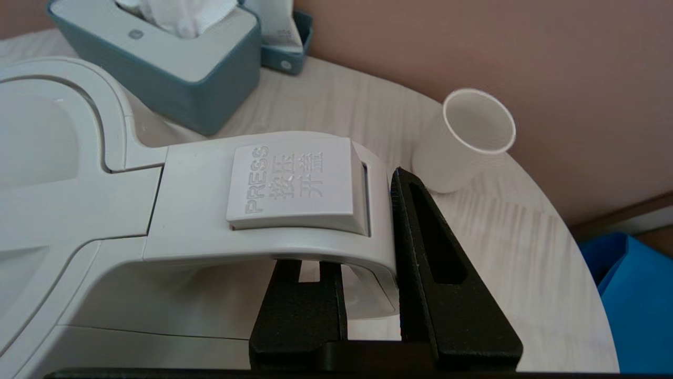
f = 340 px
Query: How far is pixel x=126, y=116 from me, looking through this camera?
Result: Roughly 8.8 cm.
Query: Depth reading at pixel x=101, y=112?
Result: The depth is 8.6 cm.
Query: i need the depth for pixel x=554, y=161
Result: I'd estimate 55.6 cm.
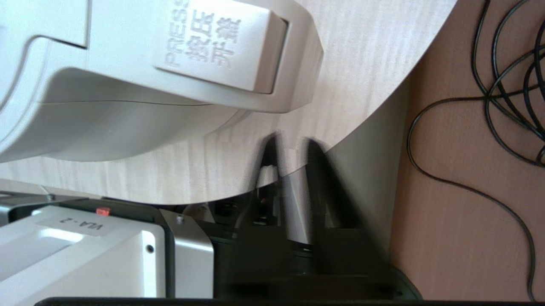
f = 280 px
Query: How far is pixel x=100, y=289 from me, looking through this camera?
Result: Roughly 30.0 cm.
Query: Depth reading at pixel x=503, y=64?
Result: The depth is 43.6 cm.
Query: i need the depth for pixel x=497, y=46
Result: I'd estimate 43.3 cm.
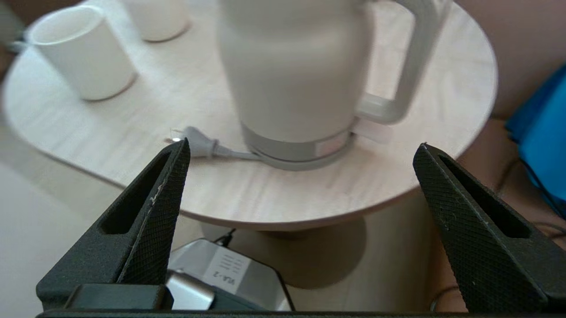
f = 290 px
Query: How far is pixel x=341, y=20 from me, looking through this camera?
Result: Roughly 19.0 cm.
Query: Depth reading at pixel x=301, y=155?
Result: The depth is 29.0 cm.
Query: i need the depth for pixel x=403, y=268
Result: I'd estimate 89.8 cm.
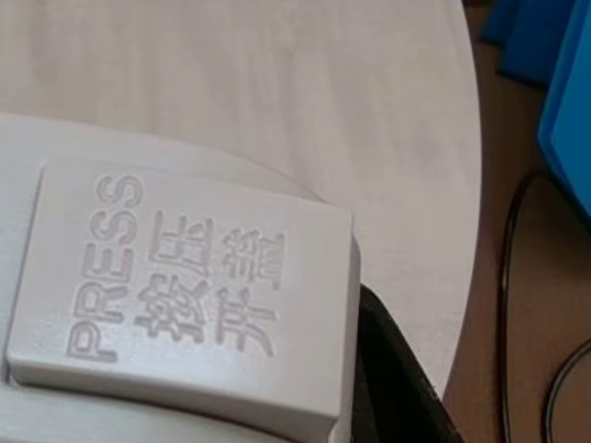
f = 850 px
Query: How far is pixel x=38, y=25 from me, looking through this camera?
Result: Roughly 28.2 cm.
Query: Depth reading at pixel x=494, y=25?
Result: The depth is 68.7 cm.
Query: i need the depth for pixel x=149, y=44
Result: I'd estimate 28.4 cm.
